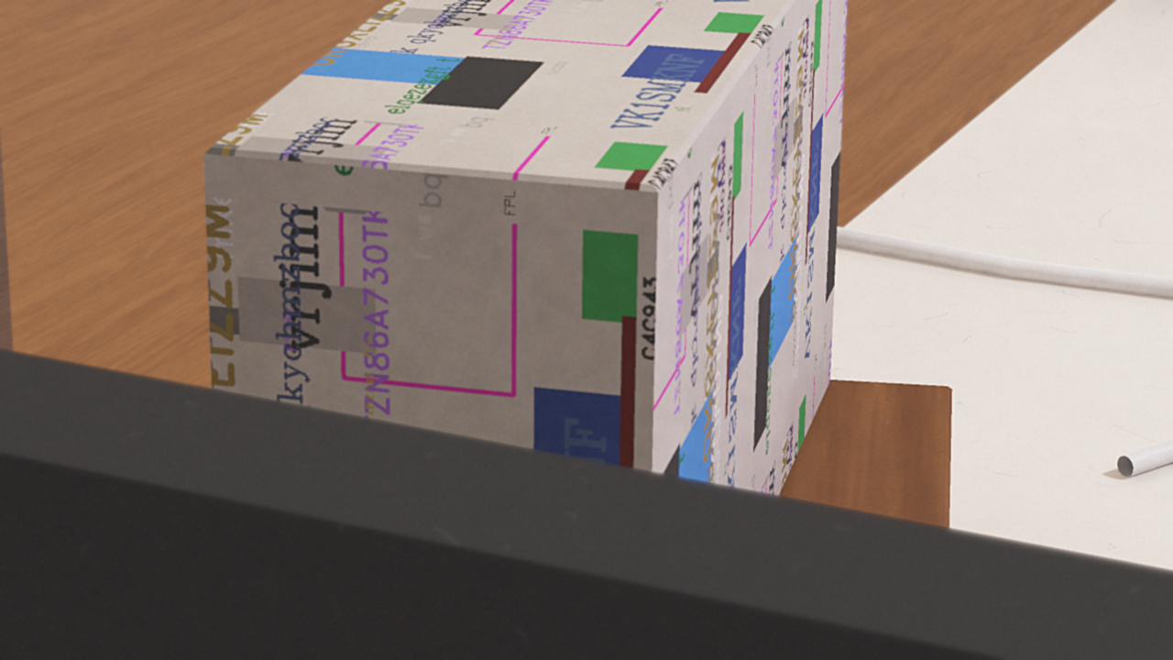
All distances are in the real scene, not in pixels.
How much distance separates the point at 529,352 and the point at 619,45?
0.248 ft

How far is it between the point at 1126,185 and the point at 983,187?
0.045 m

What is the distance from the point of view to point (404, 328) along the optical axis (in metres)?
0.424

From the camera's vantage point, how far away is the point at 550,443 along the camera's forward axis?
16.71 inches

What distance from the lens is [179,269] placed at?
2.847m

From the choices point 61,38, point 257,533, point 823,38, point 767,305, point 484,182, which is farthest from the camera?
point 61,38

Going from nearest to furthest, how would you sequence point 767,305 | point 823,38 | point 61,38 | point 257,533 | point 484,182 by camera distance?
point 257,533
point 484,182
point 767,305
point 823,38
point 61,38

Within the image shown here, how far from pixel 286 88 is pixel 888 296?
399mm

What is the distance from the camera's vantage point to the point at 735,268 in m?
0.475

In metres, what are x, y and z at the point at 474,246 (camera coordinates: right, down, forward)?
(-0.016, -0.012, 0.417)

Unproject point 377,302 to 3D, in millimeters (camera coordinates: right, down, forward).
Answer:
(-30, -4, 423)

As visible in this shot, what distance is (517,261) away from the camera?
0.416m

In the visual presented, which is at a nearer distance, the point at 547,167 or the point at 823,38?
the point at 547,167

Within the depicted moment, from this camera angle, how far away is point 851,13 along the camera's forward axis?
3.802 metres

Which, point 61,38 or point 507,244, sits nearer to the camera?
point 507,244

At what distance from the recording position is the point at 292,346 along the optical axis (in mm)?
429

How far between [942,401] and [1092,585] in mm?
367

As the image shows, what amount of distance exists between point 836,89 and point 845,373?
0.213 meters

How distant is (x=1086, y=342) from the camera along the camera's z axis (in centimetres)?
79.5

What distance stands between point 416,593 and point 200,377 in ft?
7.791

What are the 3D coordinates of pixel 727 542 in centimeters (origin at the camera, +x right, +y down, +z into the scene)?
(1.1, 1.6, 23.1)

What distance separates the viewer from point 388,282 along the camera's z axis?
42.2 cm
